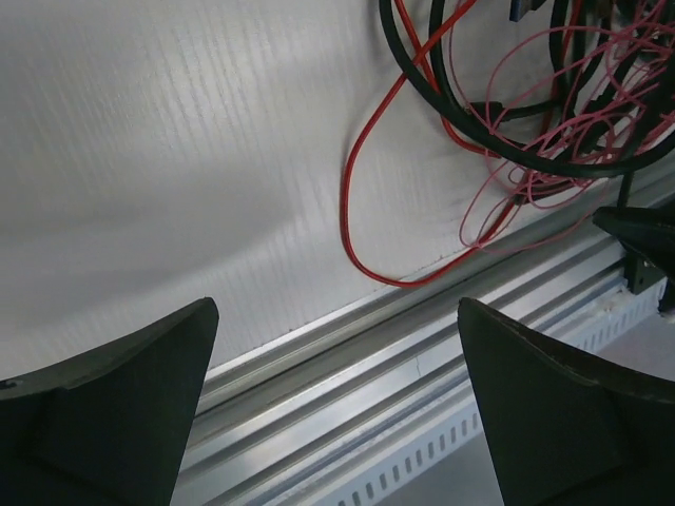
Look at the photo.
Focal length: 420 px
How long would a straight line from the point at [483, 199] to the point at [222, 150] be?
1. 160 mm
2. 322 mm
3. 646 mm
4. 80 mm
1
So how far away from us is the point at [259, 167] in this picture?
1. 183 mm
2. 371 mm
1
From where the camera stands, is the point at [555, 410] or the point at [514, 154] closer?
1. the point at [514, 154]
2. the point at [555, 410]
2
Hey, which is nearer the camera, the point at [483, 199] or the point at [313, 250]?
1. the point at [313, 250]
2. the point at [483, 199]
1
From this vantage point, how far off is the point at [222, 150]?
1. 82 mm
2. 19 mm
3. 174 mm
4. 39 mm
3
What's the camera depth reading for the point at [65, 288]?
1. 612 mm
2. 163 mm
3. 84 mm
4. 316 mm
2
